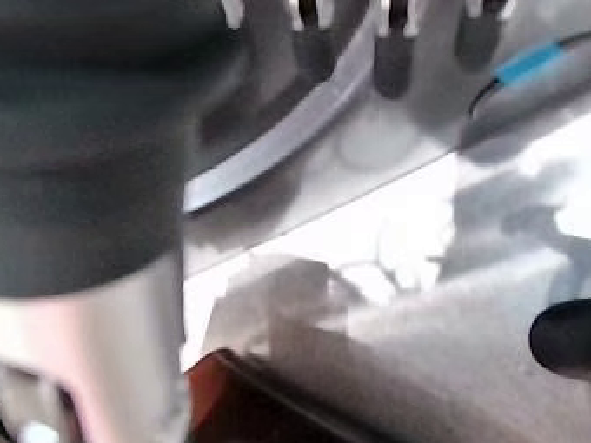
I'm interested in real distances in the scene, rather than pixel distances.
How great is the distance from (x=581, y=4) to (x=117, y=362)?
0.988ft

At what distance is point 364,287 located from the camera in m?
0.613

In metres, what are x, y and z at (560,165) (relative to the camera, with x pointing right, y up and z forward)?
(0.257, 0.054, 0.519)

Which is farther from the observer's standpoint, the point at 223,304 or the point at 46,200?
the point at 223,304

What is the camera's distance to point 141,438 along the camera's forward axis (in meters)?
0.100

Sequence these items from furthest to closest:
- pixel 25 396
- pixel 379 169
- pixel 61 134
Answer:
pixel 379 169 → pixel 25 396 → pixel 61 134

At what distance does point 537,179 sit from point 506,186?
0.030 metres

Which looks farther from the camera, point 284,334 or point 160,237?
point 284,334

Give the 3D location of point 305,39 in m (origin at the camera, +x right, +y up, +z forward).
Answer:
(0.003, 0.055, 0.166)

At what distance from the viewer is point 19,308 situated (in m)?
0.075

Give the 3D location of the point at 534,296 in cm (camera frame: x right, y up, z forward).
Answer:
(23.6, -7.4, 53.0)

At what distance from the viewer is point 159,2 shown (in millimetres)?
56

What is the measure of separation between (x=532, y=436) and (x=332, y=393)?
0.710 ft

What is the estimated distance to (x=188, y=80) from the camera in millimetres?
63

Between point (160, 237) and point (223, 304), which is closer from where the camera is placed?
point (160, 237)

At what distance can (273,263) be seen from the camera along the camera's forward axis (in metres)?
0.671

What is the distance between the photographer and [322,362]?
0.639 meters

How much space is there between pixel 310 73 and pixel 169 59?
0.440 feet

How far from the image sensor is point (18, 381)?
85mm

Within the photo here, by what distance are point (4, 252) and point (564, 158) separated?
54.0 cm

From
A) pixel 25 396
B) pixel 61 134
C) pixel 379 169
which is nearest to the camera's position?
pixel 61 134

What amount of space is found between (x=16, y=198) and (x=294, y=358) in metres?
0.616

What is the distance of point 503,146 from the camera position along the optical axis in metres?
0.543
